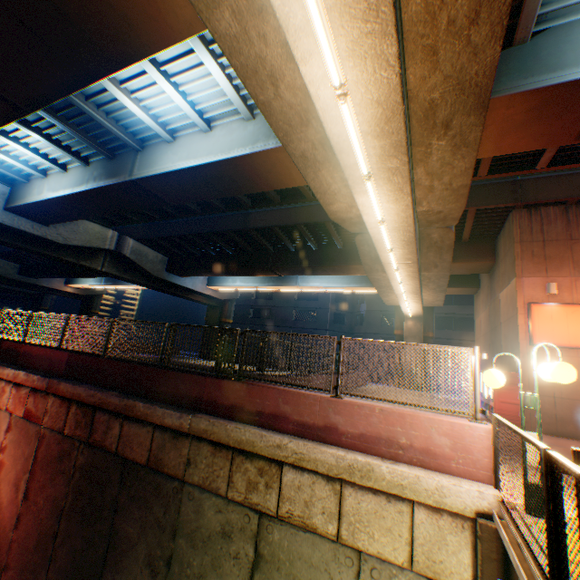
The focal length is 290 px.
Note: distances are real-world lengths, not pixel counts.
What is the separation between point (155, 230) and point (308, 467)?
21.4 m

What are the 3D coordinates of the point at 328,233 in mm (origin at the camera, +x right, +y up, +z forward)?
(2418, 3555, 18203)

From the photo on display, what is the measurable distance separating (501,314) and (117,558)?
16.7 metres

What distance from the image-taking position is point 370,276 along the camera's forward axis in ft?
57.8

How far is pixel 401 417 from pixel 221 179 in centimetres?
953

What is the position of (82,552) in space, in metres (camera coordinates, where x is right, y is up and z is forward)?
(-5.28, -6.69, 7.39)

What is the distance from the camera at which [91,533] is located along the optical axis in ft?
24.4

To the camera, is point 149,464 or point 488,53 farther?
point 149,464

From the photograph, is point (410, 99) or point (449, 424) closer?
point (449, 424)

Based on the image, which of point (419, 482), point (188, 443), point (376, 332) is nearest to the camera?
point (419, 482)

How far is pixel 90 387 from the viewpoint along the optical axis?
860 cm

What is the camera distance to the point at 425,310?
2547 centimetres

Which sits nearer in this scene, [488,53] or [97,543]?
[488,53]

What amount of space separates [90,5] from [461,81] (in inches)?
278

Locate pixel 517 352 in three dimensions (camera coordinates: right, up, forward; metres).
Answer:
(8.85, -2.45, 11.27)

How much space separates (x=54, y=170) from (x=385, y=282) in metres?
19.0

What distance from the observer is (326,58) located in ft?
14.3

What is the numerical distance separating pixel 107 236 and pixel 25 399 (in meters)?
14.1

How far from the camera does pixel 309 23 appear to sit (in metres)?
4.03

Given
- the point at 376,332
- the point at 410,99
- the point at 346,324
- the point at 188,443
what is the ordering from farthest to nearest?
the point at 346,324 > the point at 376,332 > the point at 188,443 > the point at 410,99

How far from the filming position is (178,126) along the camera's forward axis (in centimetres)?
1036

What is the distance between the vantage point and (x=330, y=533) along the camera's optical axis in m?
5.17

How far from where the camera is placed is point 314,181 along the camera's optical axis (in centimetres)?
871
